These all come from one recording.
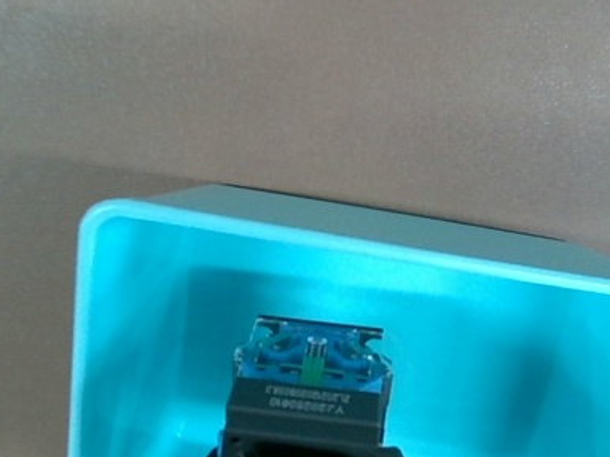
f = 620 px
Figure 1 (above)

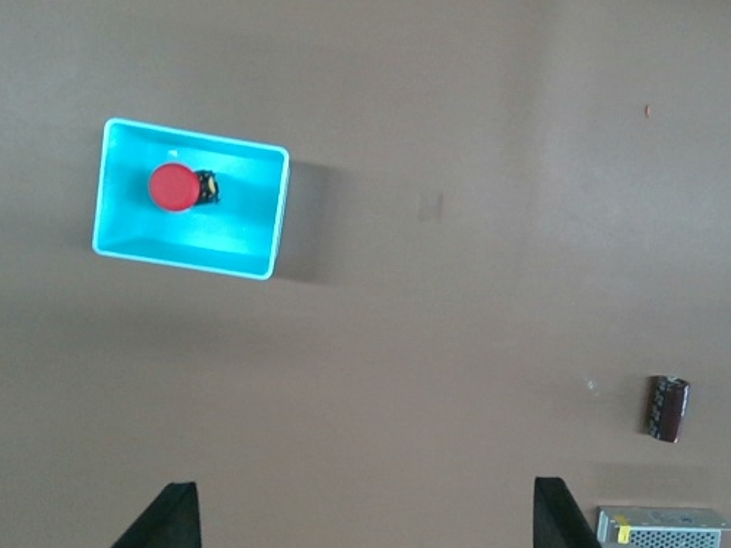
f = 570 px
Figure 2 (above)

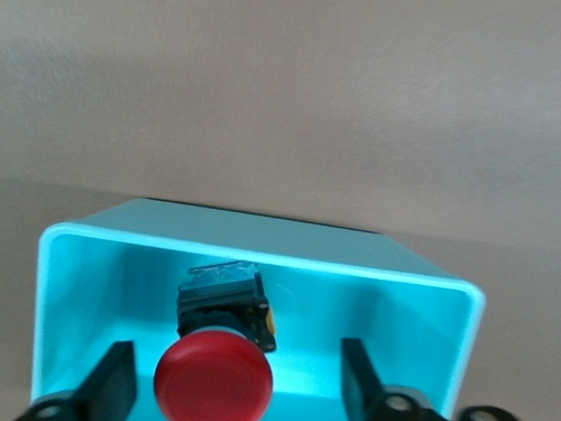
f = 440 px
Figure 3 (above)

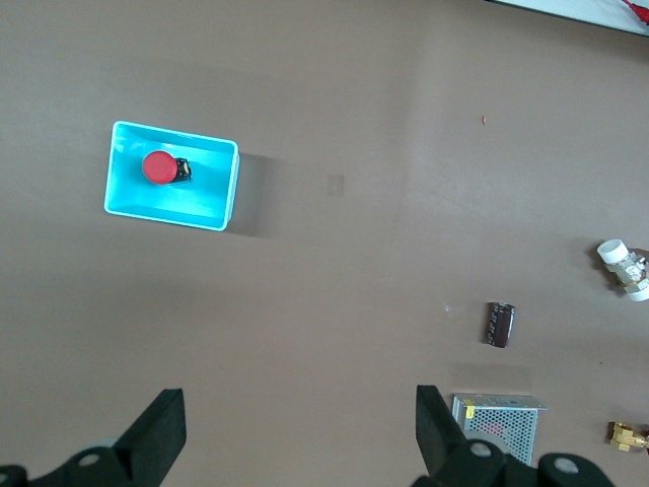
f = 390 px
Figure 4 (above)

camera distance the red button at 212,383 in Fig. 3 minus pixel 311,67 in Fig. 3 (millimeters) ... -51
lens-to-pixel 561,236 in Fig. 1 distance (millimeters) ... 203
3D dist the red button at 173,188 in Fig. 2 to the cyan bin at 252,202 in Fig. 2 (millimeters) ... 90
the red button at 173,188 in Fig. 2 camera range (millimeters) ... 466
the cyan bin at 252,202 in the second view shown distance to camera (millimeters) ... 542
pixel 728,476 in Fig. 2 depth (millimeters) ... 583
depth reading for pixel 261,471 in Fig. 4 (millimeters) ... 600
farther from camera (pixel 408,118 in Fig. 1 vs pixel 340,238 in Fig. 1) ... pixel 408,118 in Fig. 1
